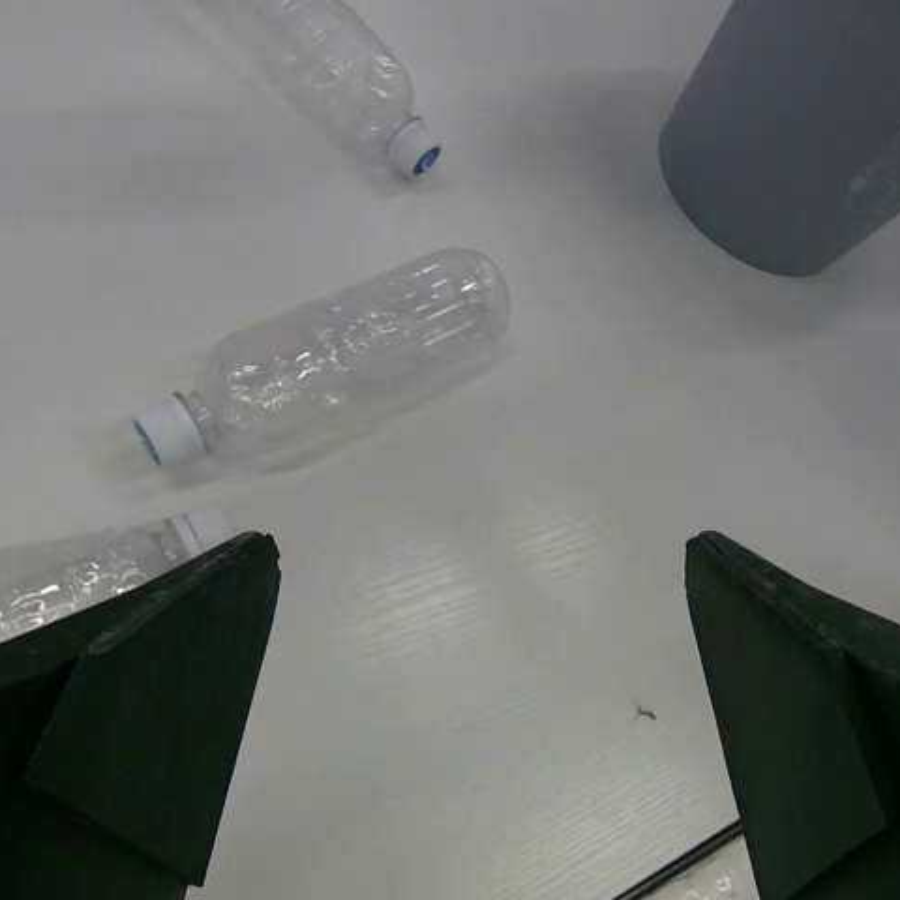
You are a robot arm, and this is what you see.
How long is the bottle at (287,383) from one end to the other?
Answer: 20.9 cm
